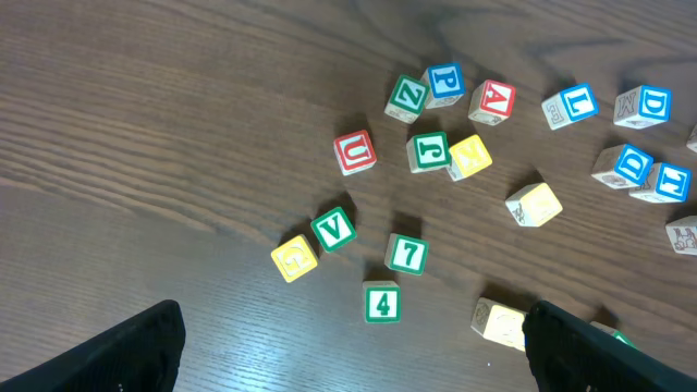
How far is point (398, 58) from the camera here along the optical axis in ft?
1.144

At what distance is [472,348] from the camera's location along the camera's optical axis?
0.333m

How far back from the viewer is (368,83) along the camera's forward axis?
0.345m

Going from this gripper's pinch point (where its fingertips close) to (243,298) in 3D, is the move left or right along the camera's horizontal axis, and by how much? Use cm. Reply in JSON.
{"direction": "left", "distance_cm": 9.8}

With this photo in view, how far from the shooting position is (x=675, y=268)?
0.349 meters

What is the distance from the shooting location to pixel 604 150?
34.8 cm

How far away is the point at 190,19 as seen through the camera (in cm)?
34.1

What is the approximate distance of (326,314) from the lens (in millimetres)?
328

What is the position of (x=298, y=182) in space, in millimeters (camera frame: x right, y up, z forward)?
(-49, 13, 335)

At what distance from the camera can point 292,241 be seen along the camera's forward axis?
0.985 feet

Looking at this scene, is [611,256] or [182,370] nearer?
[182,370]

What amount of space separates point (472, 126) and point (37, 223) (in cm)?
41.7

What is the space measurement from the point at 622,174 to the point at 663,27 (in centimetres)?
18.0

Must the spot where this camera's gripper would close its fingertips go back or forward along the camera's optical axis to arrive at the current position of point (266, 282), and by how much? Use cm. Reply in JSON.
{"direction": "forward", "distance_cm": 23.1}

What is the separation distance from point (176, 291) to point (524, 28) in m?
0.425

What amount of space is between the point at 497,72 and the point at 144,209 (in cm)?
36.5

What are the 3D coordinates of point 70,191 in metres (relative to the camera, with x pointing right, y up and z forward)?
(-0.259, 0.005, 0.323)

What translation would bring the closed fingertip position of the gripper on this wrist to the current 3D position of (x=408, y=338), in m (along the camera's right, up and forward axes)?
(0.055, -0.099, 0.235)

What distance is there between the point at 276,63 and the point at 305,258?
0.620ft

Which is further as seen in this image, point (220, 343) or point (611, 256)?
point (611, 256)

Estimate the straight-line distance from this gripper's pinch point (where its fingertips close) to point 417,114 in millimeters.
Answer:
251

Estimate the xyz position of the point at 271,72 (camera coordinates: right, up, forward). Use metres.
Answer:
(-0.077, 0.120, 0.341)

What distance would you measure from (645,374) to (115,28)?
1.428 feet

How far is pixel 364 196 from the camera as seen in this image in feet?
1.106
